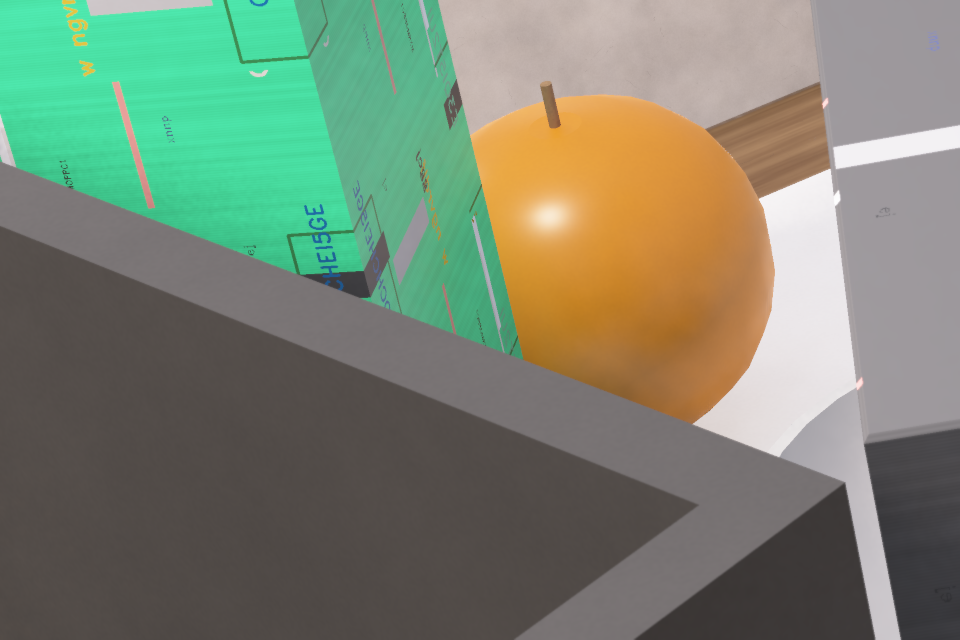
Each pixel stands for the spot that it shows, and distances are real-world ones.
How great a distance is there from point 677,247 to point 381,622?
32.6 centimetres

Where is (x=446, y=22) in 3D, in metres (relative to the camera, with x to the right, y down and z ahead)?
(-0.020, -0.174, 2.306)

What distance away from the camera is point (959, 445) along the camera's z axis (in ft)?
1.56

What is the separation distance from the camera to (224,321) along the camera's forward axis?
498mm

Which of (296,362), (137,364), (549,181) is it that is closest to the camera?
(296,362)

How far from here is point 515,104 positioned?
234.8cm

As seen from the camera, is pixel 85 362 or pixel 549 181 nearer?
pixel 85 362

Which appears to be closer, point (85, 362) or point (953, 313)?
point (953, 313)

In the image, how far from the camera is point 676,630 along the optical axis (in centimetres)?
42.3

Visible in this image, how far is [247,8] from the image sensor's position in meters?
0.70

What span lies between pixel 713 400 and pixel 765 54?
5.179 feet

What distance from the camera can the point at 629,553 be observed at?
17.86 inches

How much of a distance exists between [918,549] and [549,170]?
0.35 m

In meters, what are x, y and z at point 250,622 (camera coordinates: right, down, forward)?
(-0.031, 0.041, 0.534)

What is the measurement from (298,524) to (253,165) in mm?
218

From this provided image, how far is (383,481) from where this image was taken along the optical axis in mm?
488

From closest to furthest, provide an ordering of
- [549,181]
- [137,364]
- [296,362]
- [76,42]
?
1. [296,362]
2. [137,364]
3. [76,42]
4. [549,181]

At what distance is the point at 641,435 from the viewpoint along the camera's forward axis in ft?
1.49

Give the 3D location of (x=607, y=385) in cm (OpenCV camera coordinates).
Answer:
(2.7, 1.4, 82.6)

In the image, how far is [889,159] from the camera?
0.53 metres

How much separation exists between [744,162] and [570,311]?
5.128 ft

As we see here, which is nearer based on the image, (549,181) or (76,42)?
(76,42)

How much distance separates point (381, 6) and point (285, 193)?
4.6 centimetres
